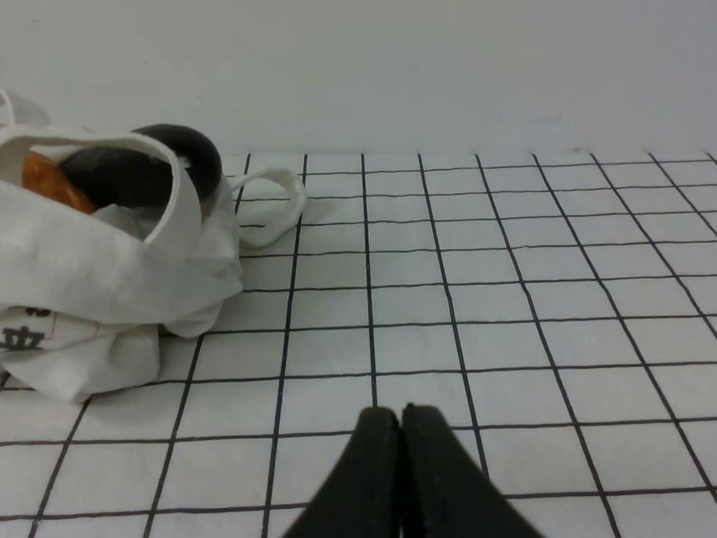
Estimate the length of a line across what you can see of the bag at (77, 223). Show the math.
True span ≈ 13.2 cm
Edges: (32, 386), (103, 135)
Span in pixels = sqrt((103 - 32)^2 + (386 - 135)^2) = 261 px
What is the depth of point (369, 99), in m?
0.587
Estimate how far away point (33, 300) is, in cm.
28.9
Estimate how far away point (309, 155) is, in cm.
61.5
